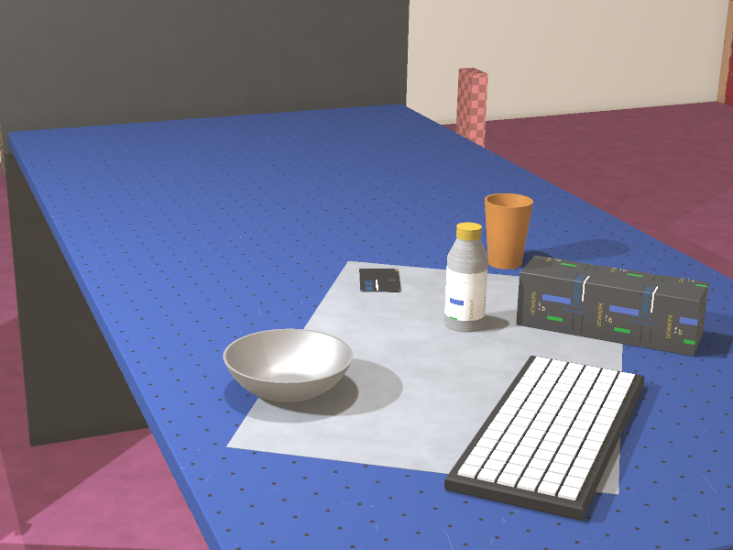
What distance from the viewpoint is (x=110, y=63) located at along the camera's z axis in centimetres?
237.3

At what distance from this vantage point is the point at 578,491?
1.09 m

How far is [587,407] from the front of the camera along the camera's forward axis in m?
1.25

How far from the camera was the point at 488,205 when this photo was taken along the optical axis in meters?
1.66

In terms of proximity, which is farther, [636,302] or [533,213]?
[533,213]

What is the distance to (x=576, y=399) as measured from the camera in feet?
4.16

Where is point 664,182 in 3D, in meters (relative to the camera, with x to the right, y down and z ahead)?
(1.128, -0.348, 4.570)

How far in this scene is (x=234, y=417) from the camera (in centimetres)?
125.2

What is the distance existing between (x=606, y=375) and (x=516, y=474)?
249 millimetres

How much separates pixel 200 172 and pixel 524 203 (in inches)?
26.07

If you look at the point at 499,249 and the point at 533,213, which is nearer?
the point at 499,249

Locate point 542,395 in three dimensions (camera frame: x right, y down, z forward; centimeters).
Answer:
(18.6, 12.7, 127.5)

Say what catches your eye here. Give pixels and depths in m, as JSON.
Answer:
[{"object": "box", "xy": [612, 304], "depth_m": 1.434}, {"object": "card", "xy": [379, 280], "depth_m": 1.625}]

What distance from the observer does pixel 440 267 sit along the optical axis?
1683mm

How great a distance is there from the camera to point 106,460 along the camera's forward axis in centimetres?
253.4

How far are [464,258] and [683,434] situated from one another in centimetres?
34.2

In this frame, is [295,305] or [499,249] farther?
[499,249]

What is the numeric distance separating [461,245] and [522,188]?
63.7 centimetres
